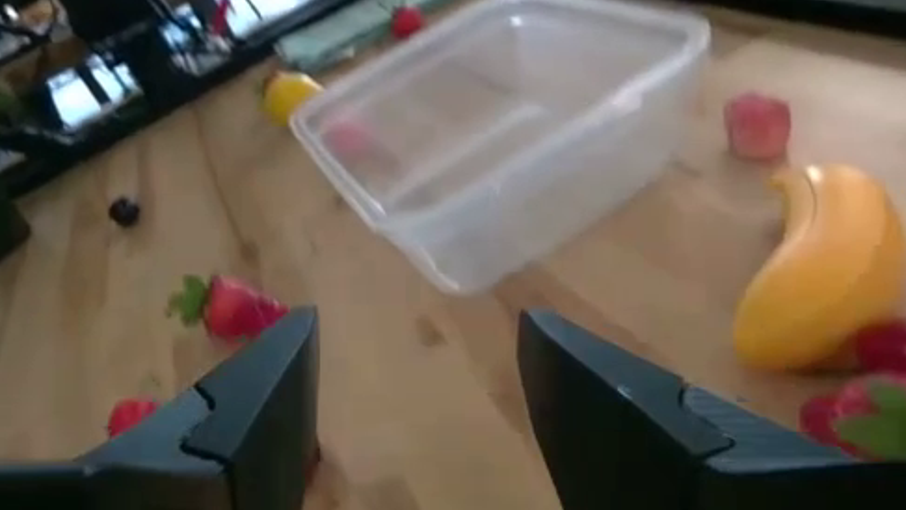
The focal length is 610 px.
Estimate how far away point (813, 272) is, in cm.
19.2
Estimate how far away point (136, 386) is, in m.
0.335
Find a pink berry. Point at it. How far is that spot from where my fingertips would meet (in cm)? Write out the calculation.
Where the fingertips would meet: pixel (436, 334), depth ≈ 10.9 cm
Pink berry: pixel (758, 118), depth ≈ 27.3 cm
Forward = object depth - fingertip depth = 27.3 - 10.9 = 16.4 cm
Right of the fingertips ≈ 16.3 cm
Down from the fingertips ≈ -7.0 cm
Straight-line distance = √(forward² + right² + down²) = √(16.4² + 16.3² + (-7.0)²) = 24.2 cm
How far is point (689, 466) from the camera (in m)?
0.060
